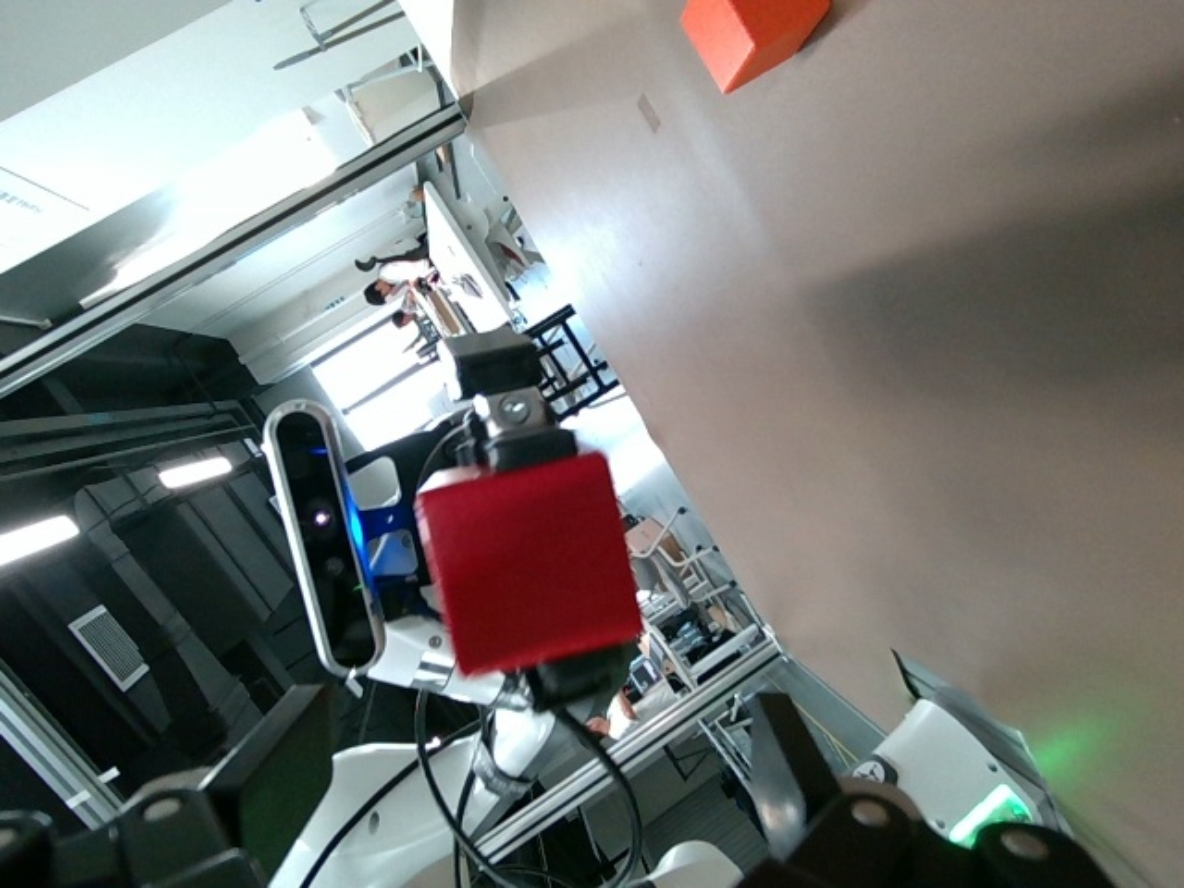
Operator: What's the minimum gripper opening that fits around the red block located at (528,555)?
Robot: Around 7 cm
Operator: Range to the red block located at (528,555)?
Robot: Around 27 cm
